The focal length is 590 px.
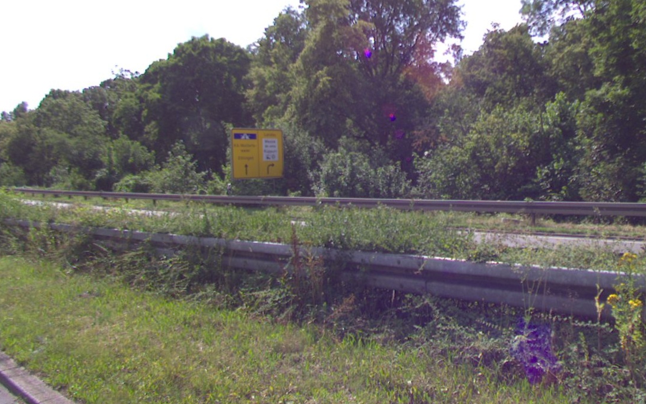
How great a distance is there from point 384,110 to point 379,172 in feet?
38.3

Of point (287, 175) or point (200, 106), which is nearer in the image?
point (287, 175)

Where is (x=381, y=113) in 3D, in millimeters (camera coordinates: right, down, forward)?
(3853, -5605, 38555)

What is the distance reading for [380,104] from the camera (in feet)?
124

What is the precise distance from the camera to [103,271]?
8536 millimetres

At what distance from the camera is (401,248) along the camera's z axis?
467 centimetres

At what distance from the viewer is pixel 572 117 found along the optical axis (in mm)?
20367

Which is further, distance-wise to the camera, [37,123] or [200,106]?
[37,123]

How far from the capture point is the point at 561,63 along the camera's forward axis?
3852cm

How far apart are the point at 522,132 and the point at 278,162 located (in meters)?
12.1

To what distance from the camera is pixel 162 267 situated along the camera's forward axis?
23.9ft

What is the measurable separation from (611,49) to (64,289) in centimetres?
1379

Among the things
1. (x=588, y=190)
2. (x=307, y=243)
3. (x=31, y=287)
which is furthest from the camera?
(x=588, y=190)

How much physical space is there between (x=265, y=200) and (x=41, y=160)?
56982mm

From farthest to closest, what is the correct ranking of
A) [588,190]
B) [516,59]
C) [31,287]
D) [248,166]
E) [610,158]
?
[516,59] → [248,166] → [588,190] → [610,158] → [31,287]

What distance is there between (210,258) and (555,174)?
1613cm

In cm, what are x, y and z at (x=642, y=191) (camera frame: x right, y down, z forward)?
(863, -26, 1499)

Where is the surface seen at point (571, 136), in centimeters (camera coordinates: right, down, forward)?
(892, -229, 2024)

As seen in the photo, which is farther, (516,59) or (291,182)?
(516,59)

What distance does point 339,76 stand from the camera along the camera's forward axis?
107 ft

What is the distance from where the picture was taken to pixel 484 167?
20.5 metres

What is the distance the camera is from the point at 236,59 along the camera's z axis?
6799 cm

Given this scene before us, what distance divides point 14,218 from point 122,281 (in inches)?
216
